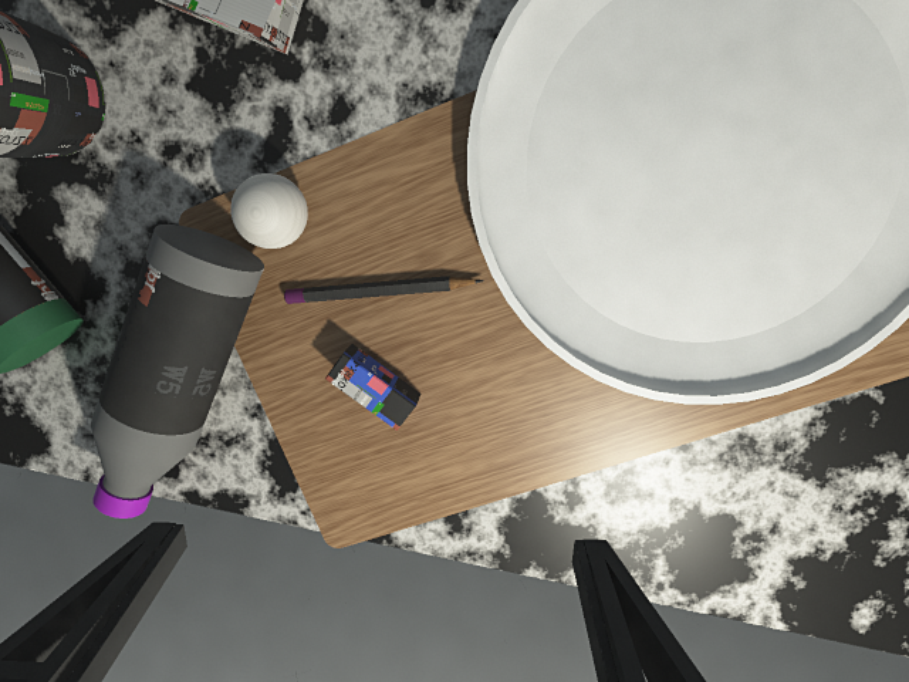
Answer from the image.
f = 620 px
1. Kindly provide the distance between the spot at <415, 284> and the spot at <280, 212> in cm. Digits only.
8
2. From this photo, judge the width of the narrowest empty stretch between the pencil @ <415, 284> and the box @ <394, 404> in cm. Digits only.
3
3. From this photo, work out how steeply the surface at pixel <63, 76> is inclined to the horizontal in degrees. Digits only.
87
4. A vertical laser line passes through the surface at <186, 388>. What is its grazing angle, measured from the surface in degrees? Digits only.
44
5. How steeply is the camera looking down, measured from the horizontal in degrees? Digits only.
75
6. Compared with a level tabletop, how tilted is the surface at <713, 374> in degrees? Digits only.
25
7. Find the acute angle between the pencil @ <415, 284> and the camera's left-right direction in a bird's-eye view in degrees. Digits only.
5
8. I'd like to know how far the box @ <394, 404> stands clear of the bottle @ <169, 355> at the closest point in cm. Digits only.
5
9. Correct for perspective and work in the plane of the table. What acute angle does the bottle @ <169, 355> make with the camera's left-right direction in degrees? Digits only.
65
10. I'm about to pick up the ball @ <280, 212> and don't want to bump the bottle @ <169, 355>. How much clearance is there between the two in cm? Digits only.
1
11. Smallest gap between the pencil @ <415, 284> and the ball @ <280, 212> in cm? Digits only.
3
